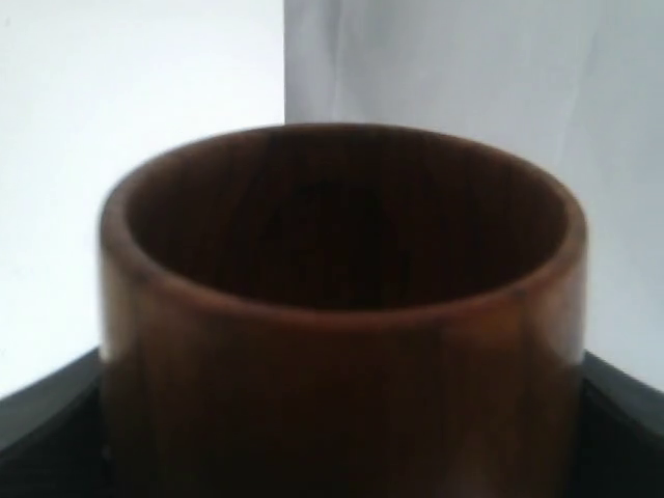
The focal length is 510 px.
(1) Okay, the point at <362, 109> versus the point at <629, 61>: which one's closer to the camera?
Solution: point at <629, 61>
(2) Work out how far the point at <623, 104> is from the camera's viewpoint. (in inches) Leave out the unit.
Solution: 16.1
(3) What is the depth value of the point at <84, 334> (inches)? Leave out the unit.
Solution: 12.4
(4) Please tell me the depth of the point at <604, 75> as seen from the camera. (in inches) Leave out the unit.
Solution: 16.1
